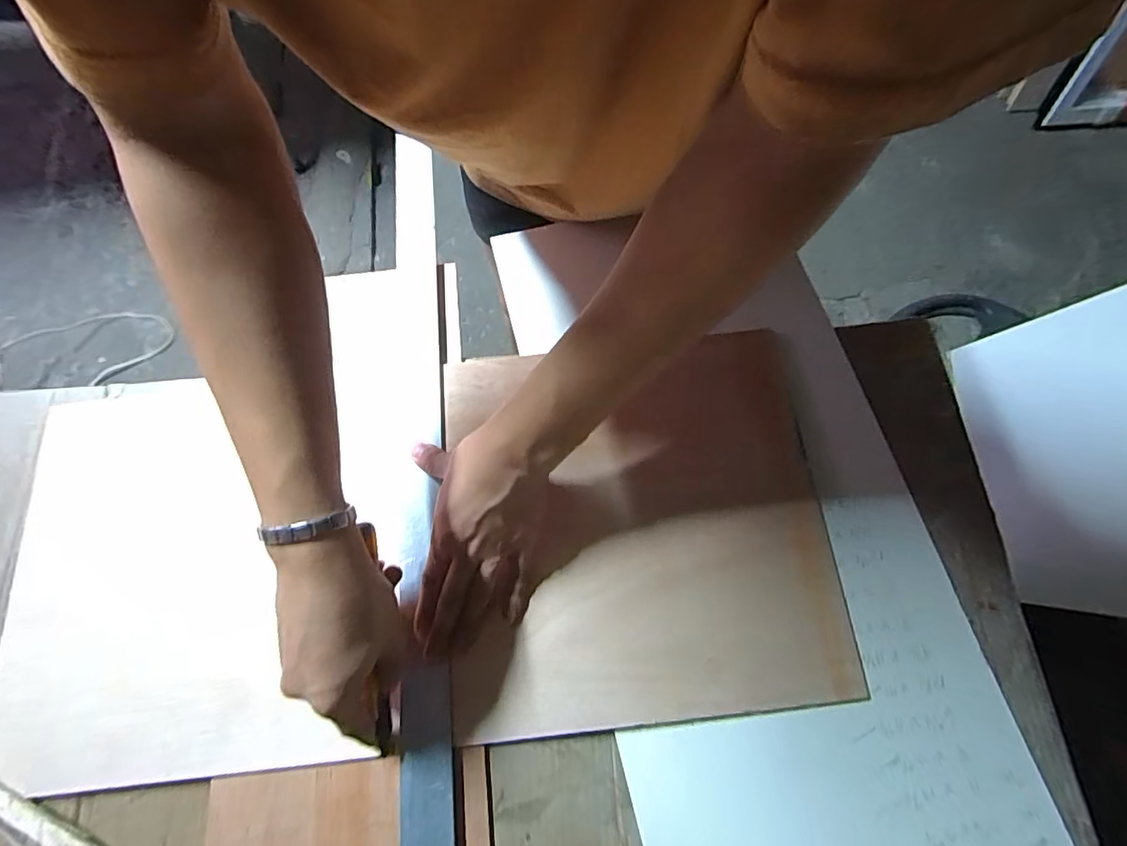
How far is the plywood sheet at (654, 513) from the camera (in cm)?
42.3
